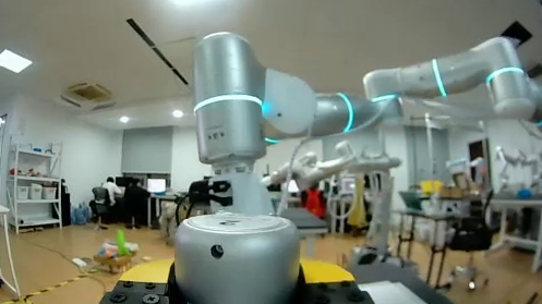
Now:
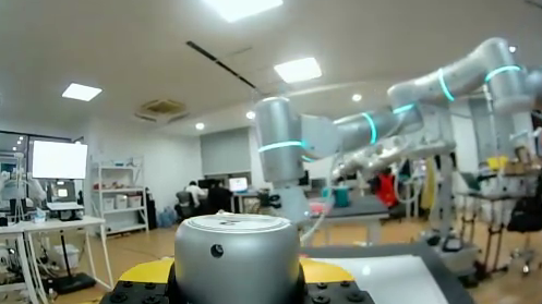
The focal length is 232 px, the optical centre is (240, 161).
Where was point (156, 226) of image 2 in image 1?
[70, 222]
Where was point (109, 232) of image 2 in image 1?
[21, 225]
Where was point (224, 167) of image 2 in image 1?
[143, 166]
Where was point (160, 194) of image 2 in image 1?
[76, 188]
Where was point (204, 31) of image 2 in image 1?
[149, 10]
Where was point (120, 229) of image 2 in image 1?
[33, 222]
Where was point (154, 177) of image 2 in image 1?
[71, 168]
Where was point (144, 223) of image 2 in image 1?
[58, 218]
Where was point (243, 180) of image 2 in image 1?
[162, 181]
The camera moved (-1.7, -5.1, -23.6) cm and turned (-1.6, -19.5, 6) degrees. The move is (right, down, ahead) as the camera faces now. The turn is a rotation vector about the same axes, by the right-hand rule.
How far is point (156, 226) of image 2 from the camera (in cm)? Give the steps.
Same point in image 1: (70, 222)
Lens distortion: too large to triangulate
Estimated depth ≈ 507.3 cm
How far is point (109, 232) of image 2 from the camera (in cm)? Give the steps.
Same point in image 1: (21, 225)
Lens distortion: too large to triangulate
Estimated depth ≈ 387.6 cm
